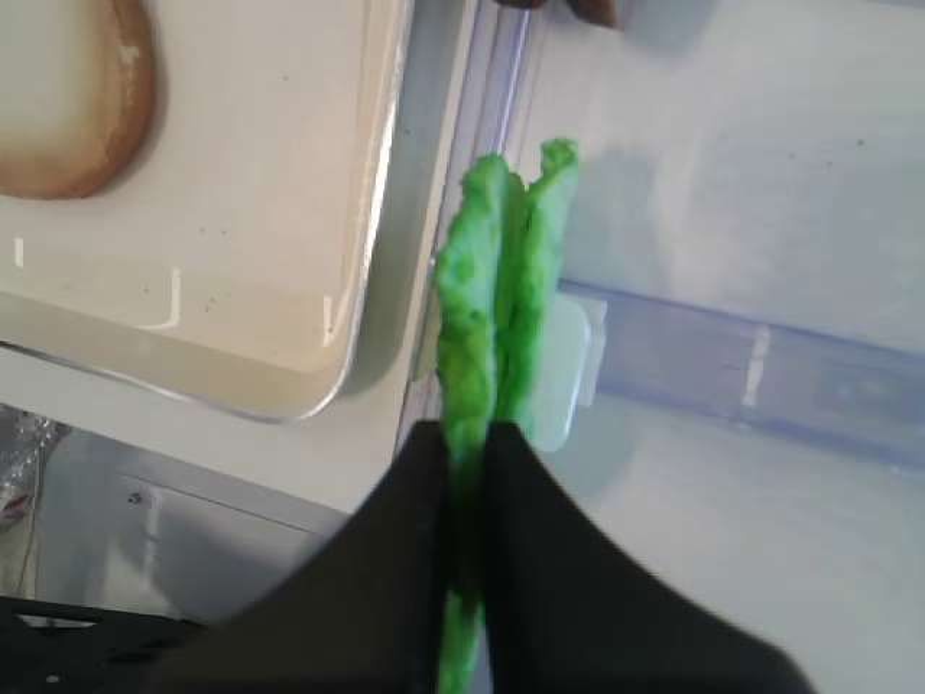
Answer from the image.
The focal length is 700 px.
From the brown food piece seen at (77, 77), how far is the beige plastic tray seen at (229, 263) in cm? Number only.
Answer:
7.7
